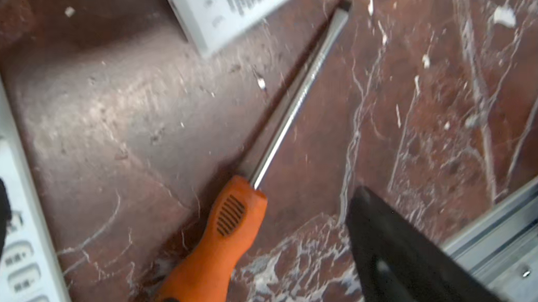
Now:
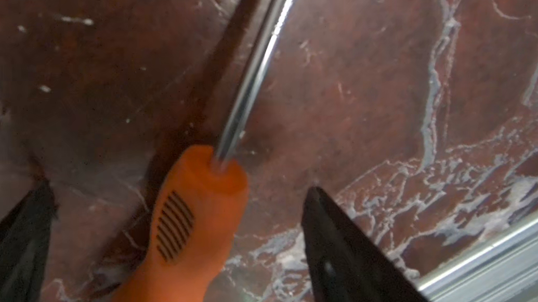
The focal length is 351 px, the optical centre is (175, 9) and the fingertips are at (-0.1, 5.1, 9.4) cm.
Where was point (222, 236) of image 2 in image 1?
[254, 222]
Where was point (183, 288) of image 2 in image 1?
[228, 257]
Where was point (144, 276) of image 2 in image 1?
[204, 249]
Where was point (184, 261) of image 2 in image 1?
[235, 236]
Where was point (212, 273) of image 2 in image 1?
[240, 255]
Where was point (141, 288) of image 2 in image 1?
[201, 257]
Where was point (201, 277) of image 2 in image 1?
[237, 254]
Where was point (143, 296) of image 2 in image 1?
[203, 262]
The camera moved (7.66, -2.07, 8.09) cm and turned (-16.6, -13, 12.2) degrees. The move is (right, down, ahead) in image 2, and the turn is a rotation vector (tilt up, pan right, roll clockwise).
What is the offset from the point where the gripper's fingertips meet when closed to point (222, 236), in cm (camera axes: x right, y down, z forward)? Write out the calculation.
Same point in image 1: (254, 222)
Lens distortion: small
Without the rotation = (254, 222) rotated by (16.6, 13, -12.2) degrees = (362, 85)
Disparity in y = 85 - 236 = -151 px
Pixels from centre = 85 - 9 = 76 px
Depth = (focal length × move down - pixels from centre × move ahead) / disparity = (351 × (-2.07) - 76 × 8.09) / (-151) = (-726.57 - 614.84) / (-151) = -1341.41 / (-151) = 8.9 cm
Right of the camera ≈ 1.2 cm
Down from the camera ≈ 5.4 cm
From the fingertips = (right, down, depth) - fingertips = (1.2, 5.4, 8.9) - (-0.1, 5.1, 9.4) = (1.3, 0.3, -0.5) cm
Between the fingers? yes
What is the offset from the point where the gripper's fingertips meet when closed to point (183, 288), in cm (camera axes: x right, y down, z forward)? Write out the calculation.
Same point in image 1: (228, 257)
Lens distortion: small
Without the rotation = (228, 257) rotated by (16.6, 13, -12.2) degrees = (339, 117)
Disparity in y = 117 - 288 = -171 px
Pixels from centre = 117 - 9 = 108 px
Depth = (focal length × move down - pixels from centre × move ahead) / disparity = (351 × (-2.07) - 108 × 8.09) / (-171) = (-726.57 - 873.72) / (-171) = -1600.29 / (-171) = 9.4 cm
Right of the camera ≈ 0.2 cm
Down from the camera ≈ 7.0 cm
From the fingertips = (right, down, depth) - fingertips = (0.2, 7.0, 9.4) - (-0.1, 5.1, 9.4) = (0.3, 1.9, 0.0) cm
Between the fingers? maybe
